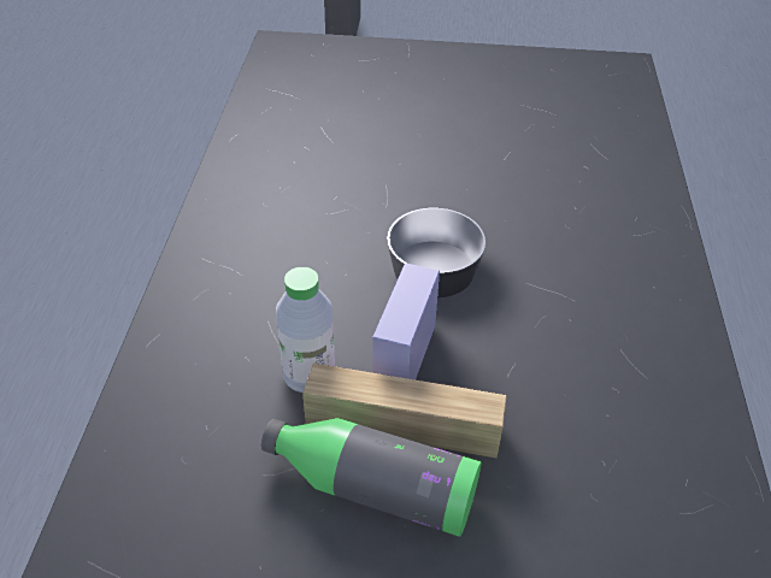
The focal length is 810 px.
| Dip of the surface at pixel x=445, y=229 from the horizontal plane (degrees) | 79 degrees |
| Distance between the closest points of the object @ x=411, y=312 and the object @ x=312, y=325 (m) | 0.043 meters |
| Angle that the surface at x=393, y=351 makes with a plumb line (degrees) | 0 degrees |
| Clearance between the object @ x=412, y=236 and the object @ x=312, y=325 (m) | 0.123 meters |
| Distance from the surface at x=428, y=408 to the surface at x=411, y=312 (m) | 0.094 meters |
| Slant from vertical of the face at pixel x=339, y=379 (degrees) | 90 degrees |
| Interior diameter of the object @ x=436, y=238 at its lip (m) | 0.104 meters |
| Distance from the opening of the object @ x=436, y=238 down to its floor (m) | 0.044 meters |
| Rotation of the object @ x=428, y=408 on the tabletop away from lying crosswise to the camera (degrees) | 11 degrees |
